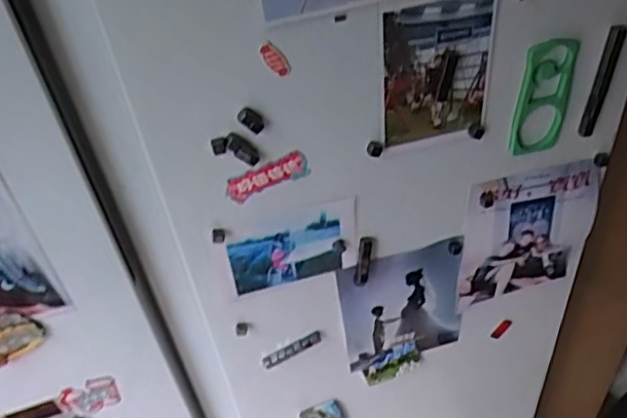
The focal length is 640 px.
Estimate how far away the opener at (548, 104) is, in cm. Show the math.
Edges: (557, 37), (530, 154)
Actual size ≈ 10.9 cm
Size in pixels = √((557 − 530)² + (154 − 37)²) = 120 px
Depth = focal length × actual size ÷ size in pixels = 640 × 10.9 ÷ 120 = 58.1 cm
